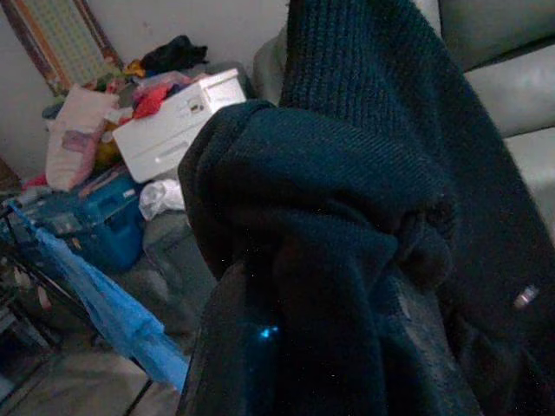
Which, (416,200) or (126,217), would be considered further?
(126,217)

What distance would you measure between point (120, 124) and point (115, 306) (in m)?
0.639

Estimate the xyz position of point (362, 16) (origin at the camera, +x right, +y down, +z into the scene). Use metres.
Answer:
(0.019, -0.044, 0.080)

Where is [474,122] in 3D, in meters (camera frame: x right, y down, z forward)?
(0.055, -0.024, 0.098)

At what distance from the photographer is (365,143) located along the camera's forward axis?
66 mm

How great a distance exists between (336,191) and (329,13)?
4.4 cm

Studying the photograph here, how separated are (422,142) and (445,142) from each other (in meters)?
0.013

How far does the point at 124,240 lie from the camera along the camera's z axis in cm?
107.2

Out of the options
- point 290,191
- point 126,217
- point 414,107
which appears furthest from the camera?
point 126,217

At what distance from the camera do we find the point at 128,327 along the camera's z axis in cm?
74.4

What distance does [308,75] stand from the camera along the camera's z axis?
0.076 metres

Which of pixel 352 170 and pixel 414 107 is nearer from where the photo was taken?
pixel 352 170

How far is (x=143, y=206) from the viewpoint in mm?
1048

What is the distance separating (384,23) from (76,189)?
4.075 feet

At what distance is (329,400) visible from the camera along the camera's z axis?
0.181ft

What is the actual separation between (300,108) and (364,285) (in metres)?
0.038

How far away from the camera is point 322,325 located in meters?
0.056

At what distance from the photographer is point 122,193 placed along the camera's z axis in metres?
1.075

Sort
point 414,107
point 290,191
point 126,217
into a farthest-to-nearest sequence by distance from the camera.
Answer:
point 126,217
point 414,107
point 290,191

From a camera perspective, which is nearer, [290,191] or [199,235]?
[290,191]

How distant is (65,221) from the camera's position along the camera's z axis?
1.030 meters

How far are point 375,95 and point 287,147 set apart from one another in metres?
0.029

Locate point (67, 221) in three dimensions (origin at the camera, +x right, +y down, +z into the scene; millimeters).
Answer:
(-627, 40, 1029)
